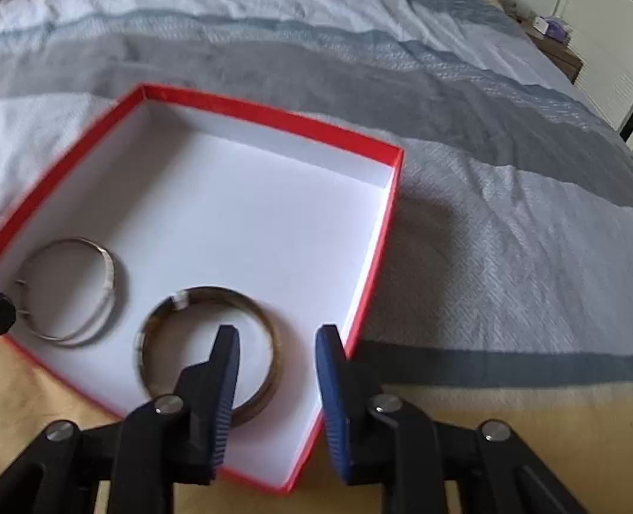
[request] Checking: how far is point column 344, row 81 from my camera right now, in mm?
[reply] About 345 millimeters.
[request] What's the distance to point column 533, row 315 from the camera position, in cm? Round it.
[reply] Maybe 21 centimeters.
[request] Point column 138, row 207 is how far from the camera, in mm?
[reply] 220 millimeters from the camera.
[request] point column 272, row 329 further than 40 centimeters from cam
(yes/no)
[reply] no
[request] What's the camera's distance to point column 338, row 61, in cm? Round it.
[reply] It's roughly 37 centimeters from the lens.
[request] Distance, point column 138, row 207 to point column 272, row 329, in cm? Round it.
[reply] Best guess: 12 centimeters.
